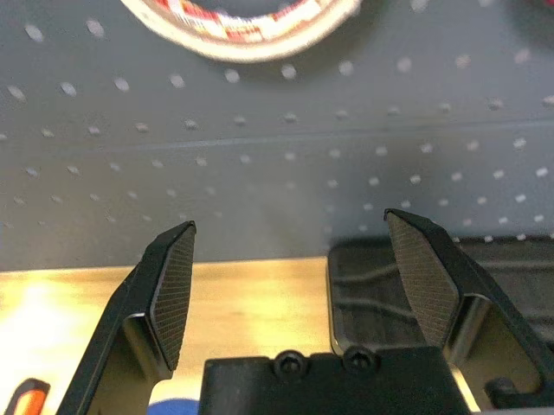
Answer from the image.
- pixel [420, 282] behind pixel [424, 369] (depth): 38 mm
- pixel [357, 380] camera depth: 61 mm
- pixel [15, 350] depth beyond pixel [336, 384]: 186 mm
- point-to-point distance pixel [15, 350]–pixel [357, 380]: 285 mm
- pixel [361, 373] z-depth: 62 mm
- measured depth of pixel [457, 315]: 79 mm
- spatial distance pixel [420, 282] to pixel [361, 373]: 48 mm
